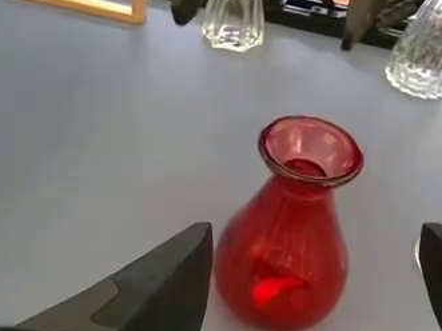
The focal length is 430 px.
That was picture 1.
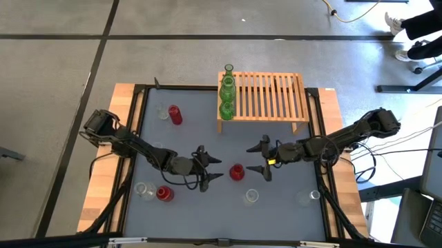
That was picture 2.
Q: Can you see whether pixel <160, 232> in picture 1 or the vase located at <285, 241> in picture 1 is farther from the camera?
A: Pixel <160, 232> in picture 1.
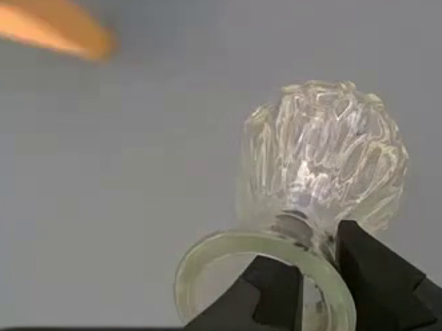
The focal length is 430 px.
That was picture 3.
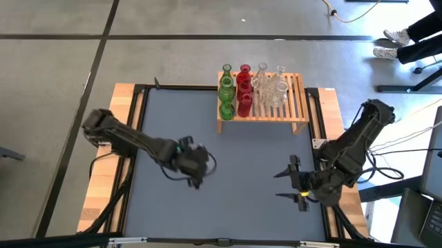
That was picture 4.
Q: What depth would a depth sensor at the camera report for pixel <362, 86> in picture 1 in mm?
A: Roughly 423 millimeters.
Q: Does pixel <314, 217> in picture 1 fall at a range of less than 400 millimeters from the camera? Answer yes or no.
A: Yes.
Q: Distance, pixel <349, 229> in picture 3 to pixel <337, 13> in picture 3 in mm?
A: Roughly 204 millimeters.
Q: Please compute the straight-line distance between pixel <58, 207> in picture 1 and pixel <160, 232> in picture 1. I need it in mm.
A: Roughly 64 millimeters.
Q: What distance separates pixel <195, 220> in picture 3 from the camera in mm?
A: Roughly 273 millimeters.
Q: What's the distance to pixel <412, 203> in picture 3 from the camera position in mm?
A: Roughly 239 millimeters.
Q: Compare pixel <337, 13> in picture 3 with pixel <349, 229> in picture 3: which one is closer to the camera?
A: Pixel <349, 229> in picture 3.
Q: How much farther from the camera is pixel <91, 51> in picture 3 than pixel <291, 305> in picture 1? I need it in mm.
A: 106 millimeters.
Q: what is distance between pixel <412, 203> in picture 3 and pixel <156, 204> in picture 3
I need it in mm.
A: Roughly 156 millimeters.
